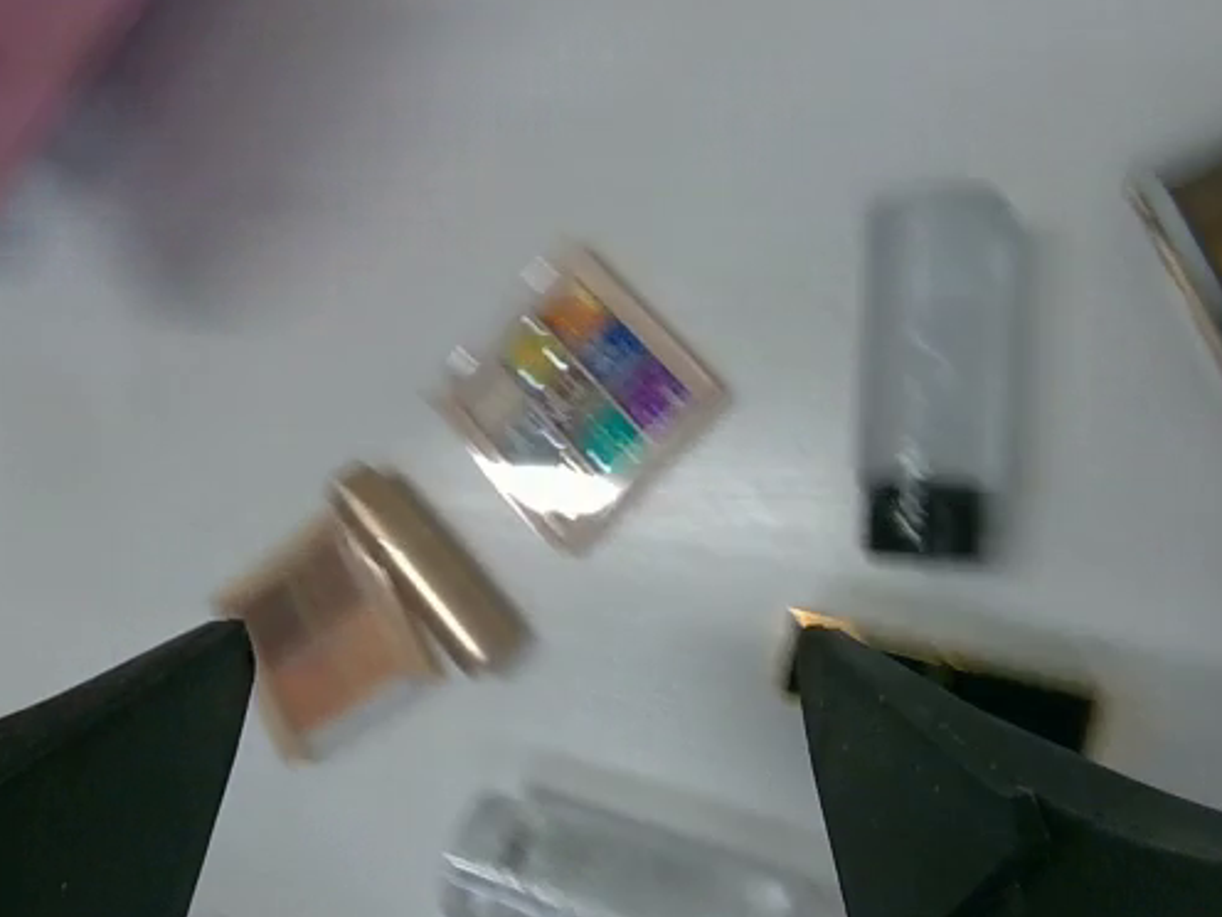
**Question:** gripper aperture needed for the bottle located at (947,242)? Report lengths in centimetres. Leave out the unit.
**Answer:** 3.7

**Question:** gripper aperture needed for the colourful square palette located at (587,395)? Report lengths in centimetres. Leave out the unit.
**Answer:** 7.3

**Question:** Give me a length estimate for the bottle located at (947,242). Report lengths in centimetres. Leave out the unit.
**Answer:** 9.3

**Question:** Which sits in front relative to the camera, the bottle located at (947,242) or the colourful square palette located at (587,395)?
**Answer:** bottle

